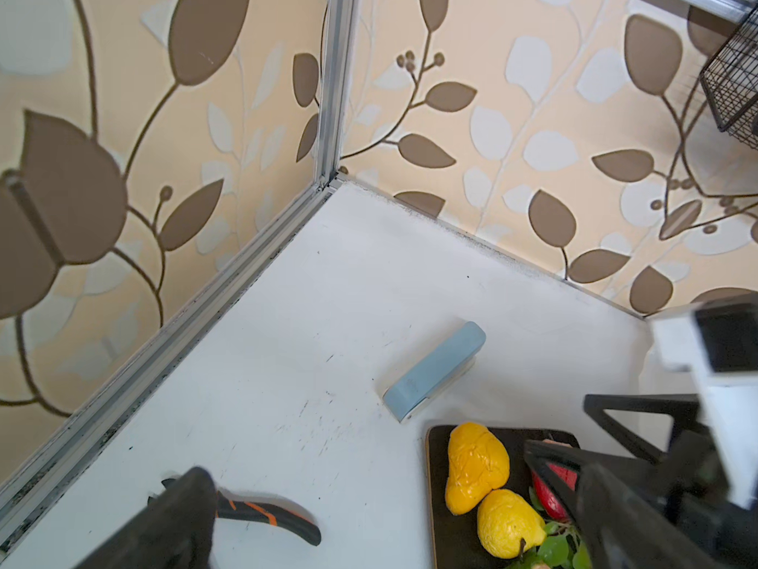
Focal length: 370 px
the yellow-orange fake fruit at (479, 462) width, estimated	0.06 meters
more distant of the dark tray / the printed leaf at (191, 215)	the printed leaf
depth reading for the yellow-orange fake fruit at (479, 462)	0.37 meters
